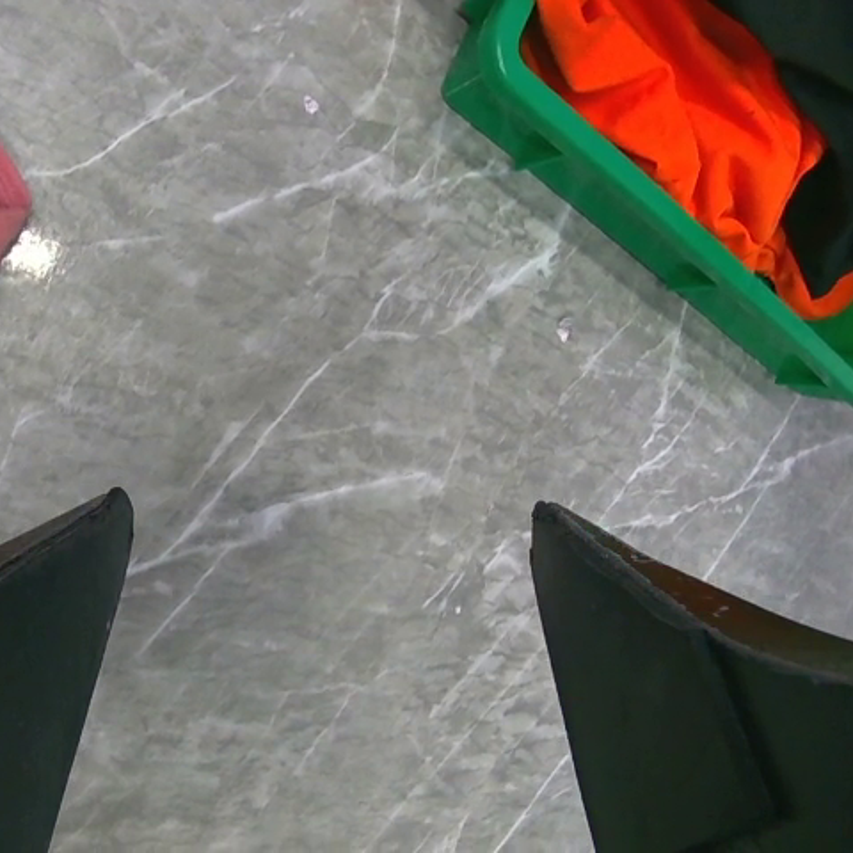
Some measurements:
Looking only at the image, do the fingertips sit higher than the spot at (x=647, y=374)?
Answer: No
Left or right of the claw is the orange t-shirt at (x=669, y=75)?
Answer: Right!
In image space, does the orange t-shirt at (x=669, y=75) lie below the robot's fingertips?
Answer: No
